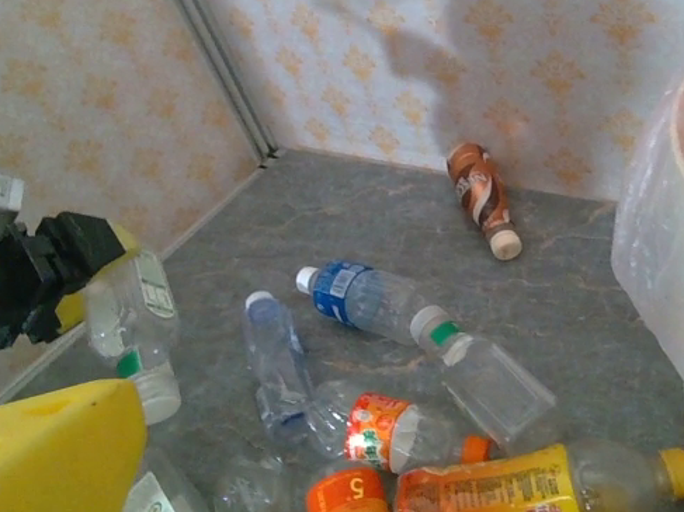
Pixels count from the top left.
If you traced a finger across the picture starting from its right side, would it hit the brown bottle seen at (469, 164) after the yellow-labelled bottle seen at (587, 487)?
yes
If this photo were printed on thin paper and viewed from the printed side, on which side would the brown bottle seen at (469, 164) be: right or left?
right
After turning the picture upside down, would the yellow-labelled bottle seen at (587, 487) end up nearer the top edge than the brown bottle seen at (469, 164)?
yes
